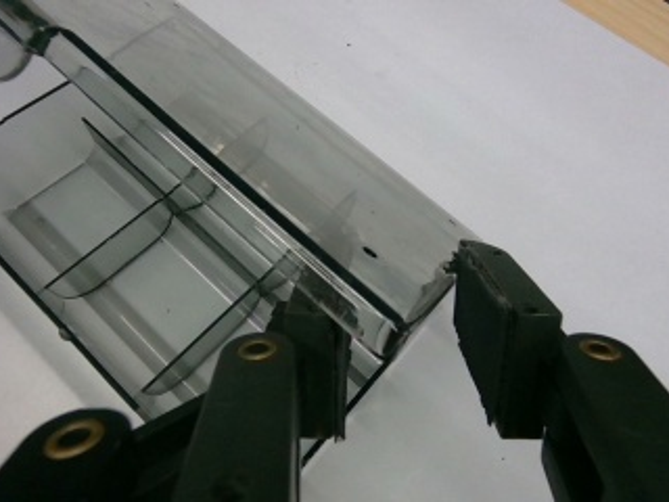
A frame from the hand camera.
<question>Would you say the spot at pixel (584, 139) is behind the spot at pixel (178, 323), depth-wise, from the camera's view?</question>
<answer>yes</answer>
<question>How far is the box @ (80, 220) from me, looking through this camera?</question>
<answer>22.5 cm</answer>
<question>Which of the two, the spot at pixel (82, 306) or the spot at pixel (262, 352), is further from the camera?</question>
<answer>the spot at pixel (82, 306)</answer>
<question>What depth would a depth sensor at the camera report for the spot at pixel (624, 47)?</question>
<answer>29.6 cm</answer>
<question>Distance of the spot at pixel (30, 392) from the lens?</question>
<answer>19.4 cm</answer>
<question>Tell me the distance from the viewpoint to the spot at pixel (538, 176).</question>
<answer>25.1 cm</answer>
